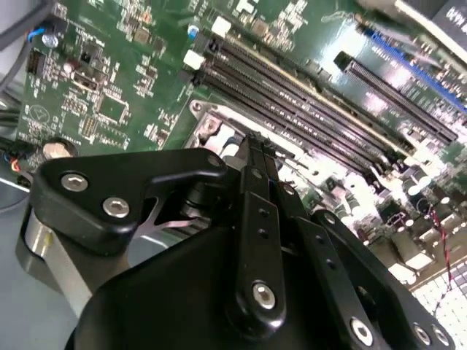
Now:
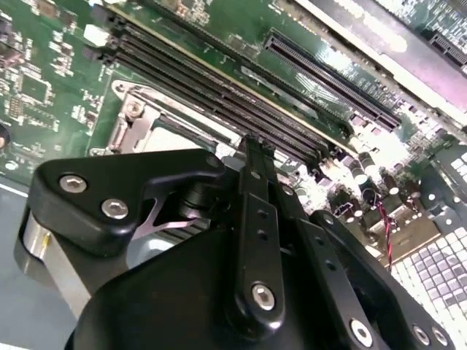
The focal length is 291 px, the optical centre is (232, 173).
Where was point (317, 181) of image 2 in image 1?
[377, 193]
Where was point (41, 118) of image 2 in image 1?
[112, 136]
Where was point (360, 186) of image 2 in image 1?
[413, 196]
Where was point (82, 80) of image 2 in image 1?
[161, 100]
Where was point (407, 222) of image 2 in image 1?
[456, 229]
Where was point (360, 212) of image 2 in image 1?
[411, 221]
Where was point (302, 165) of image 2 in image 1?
[360, 178]
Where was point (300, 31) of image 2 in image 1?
[372, 56]
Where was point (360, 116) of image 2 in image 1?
[417, 131]
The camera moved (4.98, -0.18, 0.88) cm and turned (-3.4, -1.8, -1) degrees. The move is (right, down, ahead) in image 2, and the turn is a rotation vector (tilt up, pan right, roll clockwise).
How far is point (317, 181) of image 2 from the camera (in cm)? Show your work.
Same point in image 1: (377, 193)
Lens distortion: small
Corrected for the turn = (377, 193) rotated by (3.4, 1.8, 1) degrees = (388, 179)
Disparity in x = 388 - 317 = 71 px
Pixels from centre = 388 - 232 = 156 px
Depth = (focal length * move right - pixels from centre * move ahead) / disparity = (291 * 4.98 - 156 * 0.88) / 71 = (1449.18 - 137.28) / 71 = 1311.9 / 71 = 18.5 cm
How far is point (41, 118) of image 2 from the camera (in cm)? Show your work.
Same point in image 1: (112, 136)
Lens distortion: small
Corrected for the turn = (112, 136) rotated by (3.4, 1.8, 1) degrees = (122, 117)
Disparity in x = 122 - 41 = 81 px
Pixels from centre = 122 - 232 = -110 px
Depth = (focal length * move right - pixels from centre * move ahead) / disparity = (291 * 4.98 - (-110) * 0.88) / 81 = (1449.18 - (-96.8)) / 81 = 1545.98 / 81 = 19.1 cm
